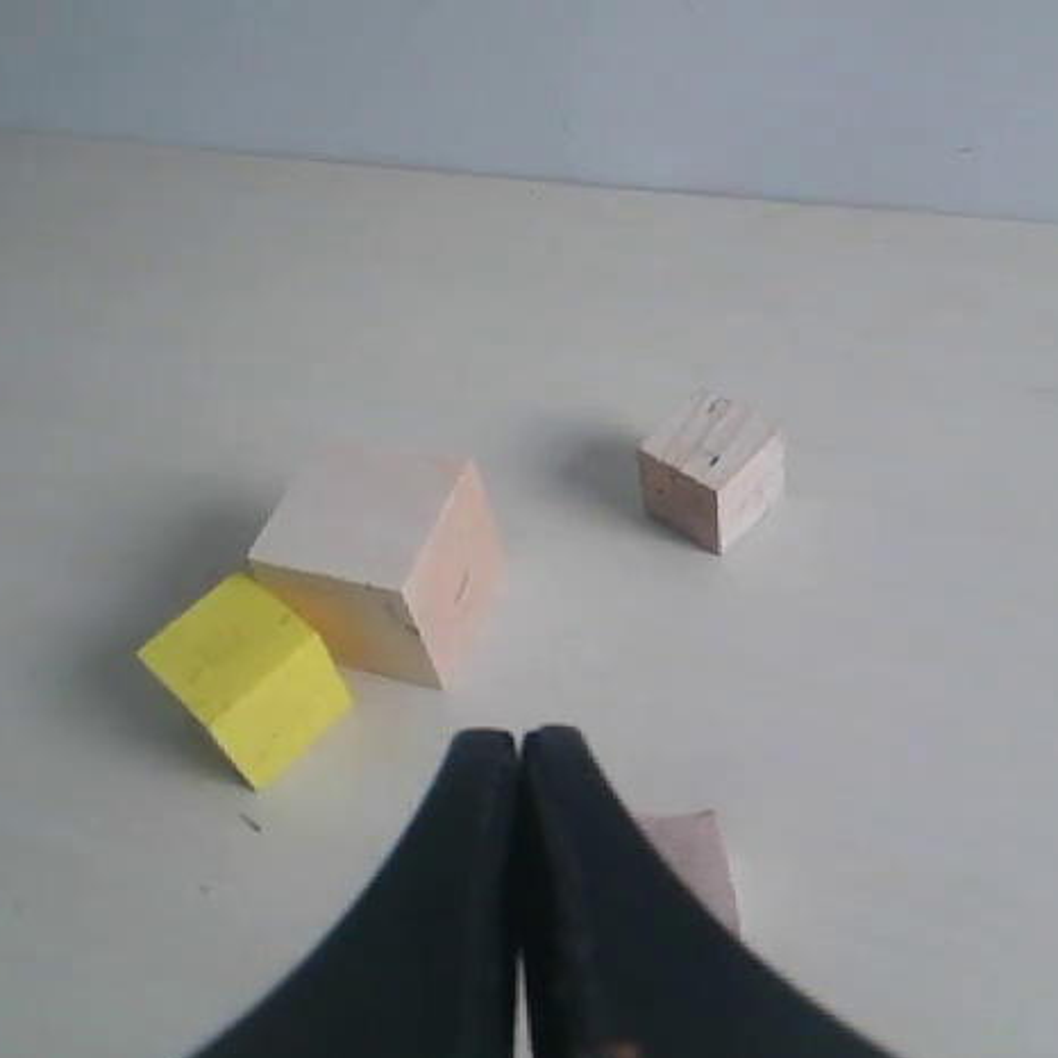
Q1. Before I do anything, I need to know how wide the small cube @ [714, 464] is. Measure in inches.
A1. 2.6

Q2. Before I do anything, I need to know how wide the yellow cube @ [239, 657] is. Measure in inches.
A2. 3.2

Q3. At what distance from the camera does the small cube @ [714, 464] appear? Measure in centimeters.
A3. 51.7

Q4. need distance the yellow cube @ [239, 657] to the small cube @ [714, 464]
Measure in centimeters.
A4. 23.0

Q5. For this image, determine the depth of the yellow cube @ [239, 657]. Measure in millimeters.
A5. 483

